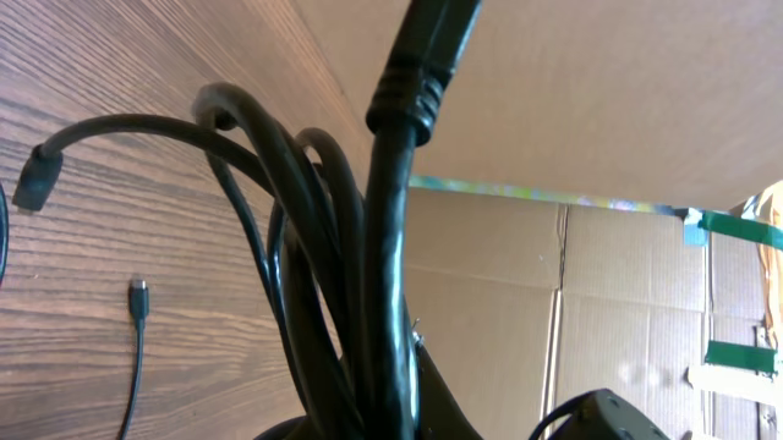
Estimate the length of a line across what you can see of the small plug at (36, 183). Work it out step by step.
True size ≈ 3.2 cm
Edge pixels: (27, 209), (46, 157)
Apparent size = sqrt((46 - 27)^2 + (209 - 157)^2) = 55 px
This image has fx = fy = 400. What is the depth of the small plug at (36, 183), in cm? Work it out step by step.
Distance from the camera = focal length * true size / apparent size = 400 * 3.2 / 55 = 23.3 cm
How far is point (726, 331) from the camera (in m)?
0.833
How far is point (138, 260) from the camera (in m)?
0.307
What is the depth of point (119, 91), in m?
0.276
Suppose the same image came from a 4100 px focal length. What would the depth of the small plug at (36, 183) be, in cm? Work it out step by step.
Distance from the camera = focal length * true size / apparent size = 4100 * 3.2 / 55 = 238.5 cm
